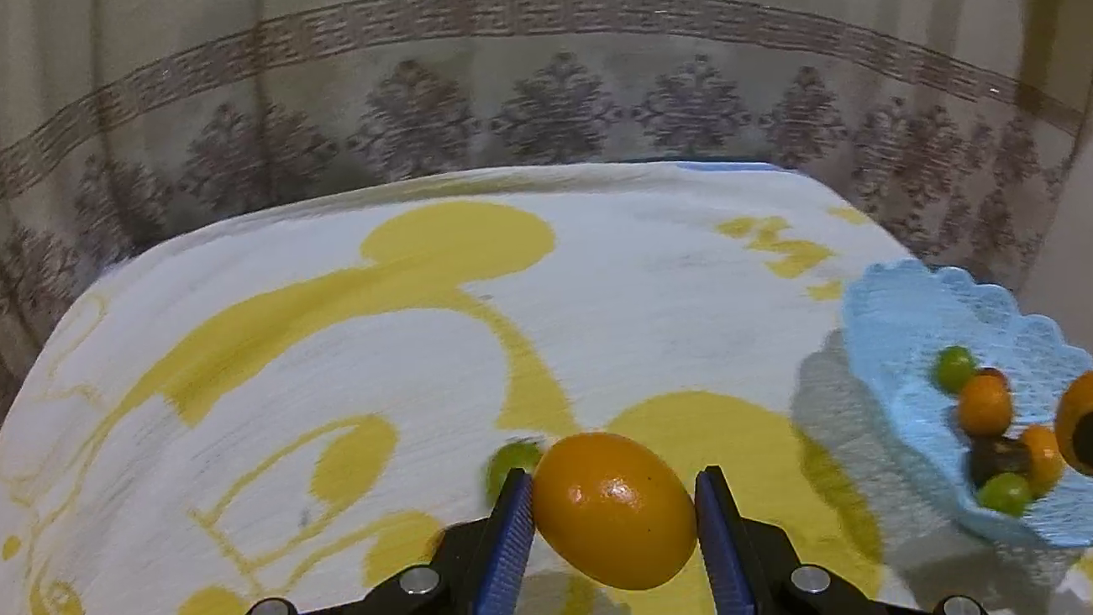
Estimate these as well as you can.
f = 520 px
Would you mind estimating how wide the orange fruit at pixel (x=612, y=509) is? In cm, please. 4 cm
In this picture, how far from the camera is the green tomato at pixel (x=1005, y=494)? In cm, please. 18 cm
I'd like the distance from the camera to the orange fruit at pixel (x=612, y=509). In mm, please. 112 mm
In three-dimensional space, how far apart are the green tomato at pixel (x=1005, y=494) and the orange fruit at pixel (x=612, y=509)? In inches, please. 8 in
